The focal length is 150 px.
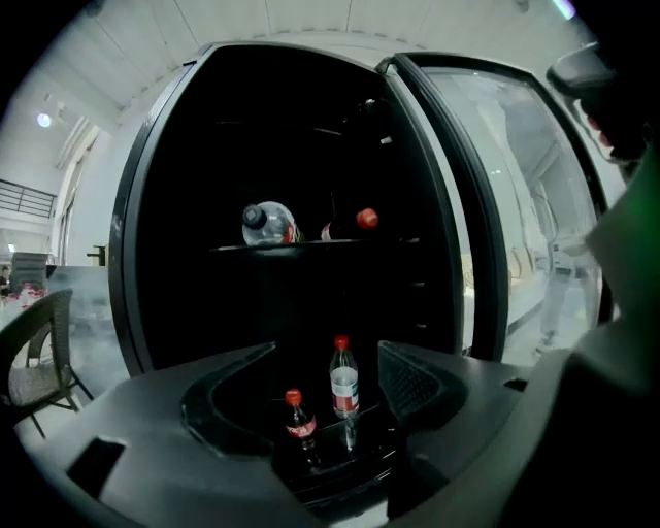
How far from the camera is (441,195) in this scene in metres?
0.182

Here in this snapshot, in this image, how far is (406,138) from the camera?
0.200 m

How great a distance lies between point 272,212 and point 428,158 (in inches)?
10.01

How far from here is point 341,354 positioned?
0.311m

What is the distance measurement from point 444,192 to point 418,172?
5.1 centimetres

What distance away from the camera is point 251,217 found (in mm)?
185

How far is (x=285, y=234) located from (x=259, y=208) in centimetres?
5.8

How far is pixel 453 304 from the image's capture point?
0.181m

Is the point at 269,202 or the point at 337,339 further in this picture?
the point at 337,339

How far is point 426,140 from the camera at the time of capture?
0.612ft

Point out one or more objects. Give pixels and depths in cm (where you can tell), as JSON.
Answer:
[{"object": "open fridge", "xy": [268, 125]}, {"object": "taller clear bottle", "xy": [344, 381]}, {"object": "small dark soda bottle", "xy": [298, 419]}, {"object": "big bottle", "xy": [270, 222], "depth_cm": 22.6}]

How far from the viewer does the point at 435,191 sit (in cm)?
18.3

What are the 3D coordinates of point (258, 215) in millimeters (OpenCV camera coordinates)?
(-94, -66, 188)

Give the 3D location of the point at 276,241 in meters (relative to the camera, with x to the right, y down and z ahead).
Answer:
(-0.082, -0.036, 0.230)

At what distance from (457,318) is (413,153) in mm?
260

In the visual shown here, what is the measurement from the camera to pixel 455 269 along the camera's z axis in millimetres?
179
